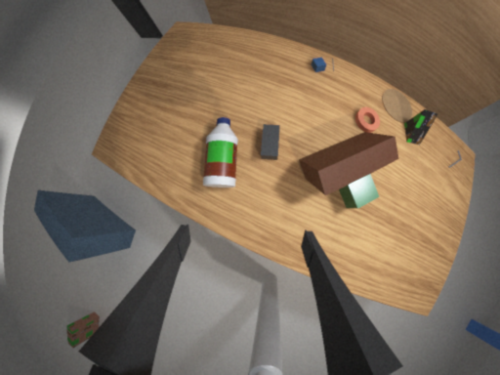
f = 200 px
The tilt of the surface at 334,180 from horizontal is 26 deg.
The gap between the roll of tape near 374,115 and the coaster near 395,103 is 5 centimeters.
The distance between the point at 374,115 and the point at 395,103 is 11 centimeters.
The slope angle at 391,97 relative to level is 0 deg.
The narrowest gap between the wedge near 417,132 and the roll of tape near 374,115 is 9 centimeters.
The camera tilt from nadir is 8 deg.
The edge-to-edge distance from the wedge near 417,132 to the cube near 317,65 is 25 centimeters.
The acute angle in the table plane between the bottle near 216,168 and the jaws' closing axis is 89 deg.
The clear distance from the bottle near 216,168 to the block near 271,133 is 5 centimeters.
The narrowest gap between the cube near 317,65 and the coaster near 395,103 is 17 centimeters.
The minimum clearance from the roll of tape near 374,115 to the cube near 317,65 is 14 centimeters.
